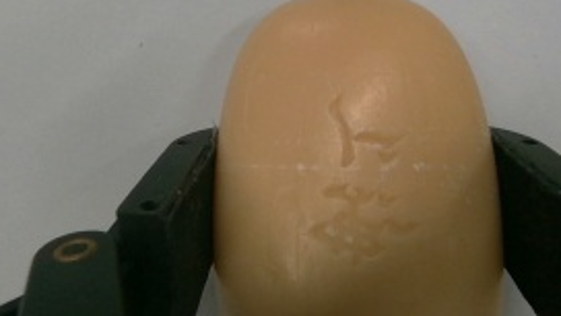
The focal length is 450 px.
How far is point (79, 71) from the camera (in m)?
0.118
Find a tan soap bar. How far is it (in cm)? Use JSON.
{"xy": [359, 263], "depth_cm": 6.9}
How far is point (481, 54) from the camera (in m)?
0.118
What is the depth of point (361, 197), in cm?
7.1
